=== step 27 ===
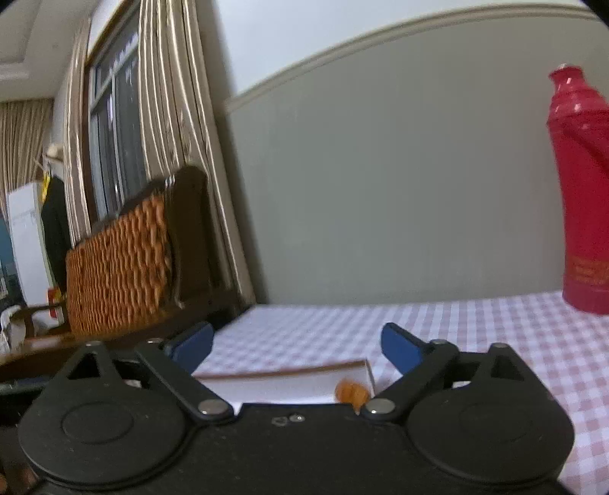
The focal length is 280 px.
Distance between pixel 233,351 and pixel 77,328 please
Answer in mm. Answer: 1380
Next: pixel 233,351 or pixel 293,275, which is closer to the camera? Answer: pixel 233,351
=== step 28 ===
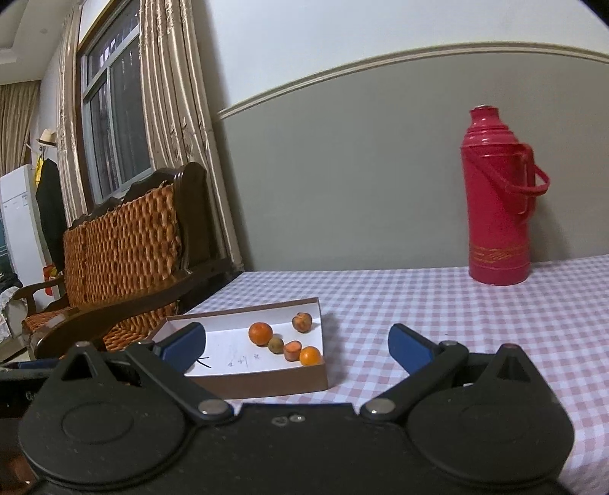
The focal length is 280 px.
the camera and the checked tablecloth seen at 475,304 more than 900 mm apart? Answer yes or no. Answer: no
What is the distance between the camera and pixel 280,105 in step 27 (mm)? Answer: 594
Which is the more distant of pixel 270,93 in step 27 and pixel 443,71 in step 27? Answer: pixel 270,93 in step 27
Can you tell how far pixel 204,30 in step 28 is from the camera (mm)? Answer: 788
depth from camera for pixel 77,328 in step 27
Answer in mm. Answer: 1210
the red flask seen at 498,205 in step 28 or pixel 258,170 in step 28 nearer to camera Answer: red flask seen at 498,205 in step 28
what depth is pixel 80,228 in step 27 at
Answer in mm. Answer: 1463
